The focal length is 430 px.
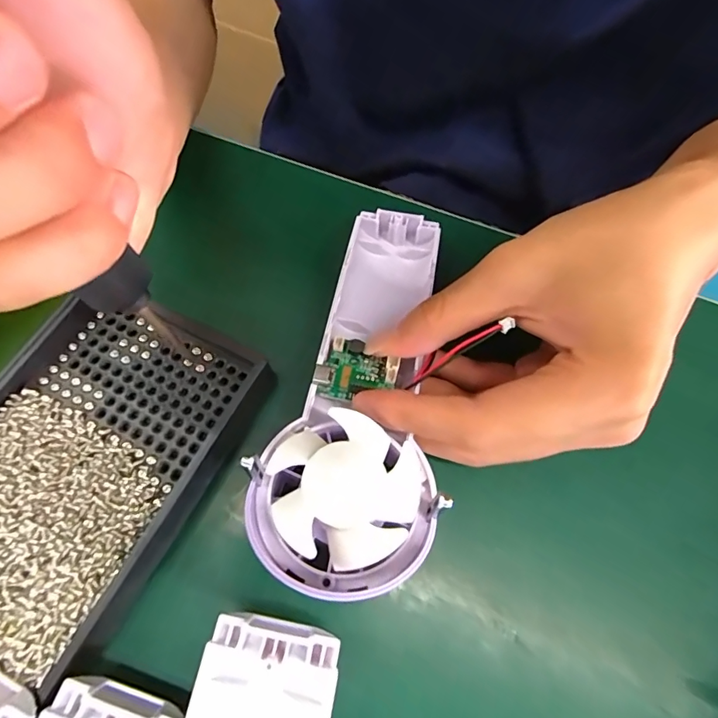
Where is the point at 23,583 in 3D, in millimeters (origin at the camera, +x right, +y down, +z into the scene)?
(-114, 76, 144)

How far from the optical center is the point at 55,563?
0.484 ft

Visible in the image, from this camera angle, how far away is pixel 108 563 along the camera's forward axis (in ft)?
0.496

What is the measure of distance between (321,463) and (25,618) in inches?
4.40

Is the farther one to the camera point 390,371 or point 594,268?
point 390,371

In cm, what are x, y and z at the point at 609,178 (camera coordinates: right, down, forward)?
(15.2, -11.0, 26.9)

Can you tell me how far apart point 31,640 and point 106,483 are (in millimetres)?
52

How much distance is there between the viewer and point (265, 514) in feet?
0.473

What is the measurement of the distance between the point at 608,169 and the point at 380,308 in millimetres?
178

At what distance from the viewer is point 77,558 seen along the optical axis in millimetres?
150

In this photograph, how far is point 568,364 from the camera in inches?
5.22

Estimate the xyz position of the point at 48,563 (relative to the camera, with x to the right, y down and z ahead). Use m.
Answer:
(-0.108, 0.071, 0.147)

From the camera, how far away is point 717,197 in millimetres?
161

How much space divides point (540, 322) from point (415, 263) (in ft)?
0.278

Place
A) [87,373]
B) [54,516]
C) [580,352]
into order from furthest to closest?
[87,373] > [54,516] > [580,352]

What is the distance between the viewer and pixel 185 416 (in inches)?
7.01

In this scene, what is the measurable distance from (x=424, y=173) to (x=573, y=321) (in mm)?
215

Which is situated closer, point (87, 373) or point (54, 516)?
point (54, 516)

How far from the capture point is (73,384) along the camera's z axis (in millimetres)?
180

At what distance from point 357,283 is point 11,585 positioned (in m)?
0.178

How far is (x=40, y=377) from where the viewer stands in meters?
0.180

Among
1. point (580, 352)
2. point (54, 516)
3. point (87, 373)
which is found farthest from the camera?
point (87, 373)

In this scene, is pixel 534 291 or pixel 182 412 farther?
pixel 182 412
